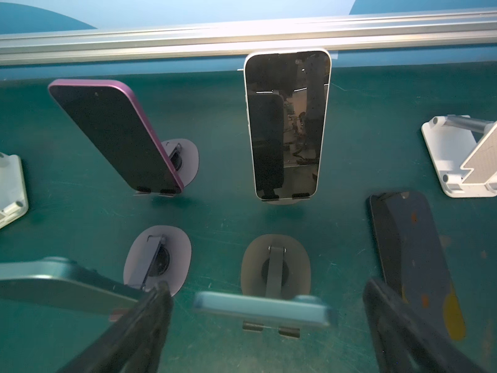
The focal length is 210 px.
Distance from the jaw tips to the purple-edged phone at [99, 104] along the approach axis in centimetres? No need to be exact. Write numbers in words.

Twelve centimetres.

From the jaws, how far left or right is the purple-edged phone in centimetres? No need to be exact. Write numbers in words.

Fourteen centimetres left.

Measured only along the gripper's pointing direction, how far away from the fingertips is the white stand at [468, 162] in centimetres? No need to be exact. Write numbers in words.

Sixteen centimetres.

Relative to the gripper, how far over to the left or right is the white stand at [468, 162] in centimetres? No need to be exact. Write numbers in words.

Twenty-four centimetres right.

